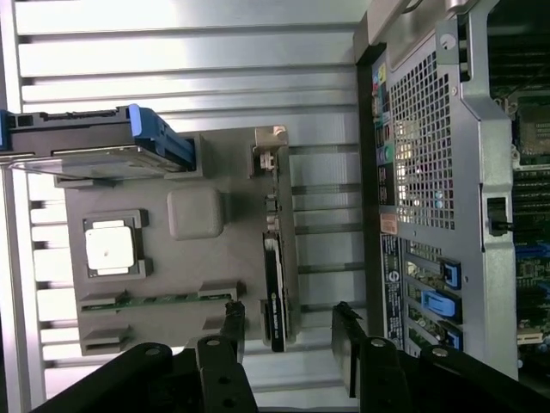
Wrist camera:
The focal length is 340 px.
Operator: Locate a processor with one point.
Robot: (113, 249)
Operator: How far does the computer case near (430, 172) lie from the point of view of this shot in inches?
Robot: 8.8 inches, roughly.
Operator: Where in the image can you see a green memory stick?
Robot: (155, 301)
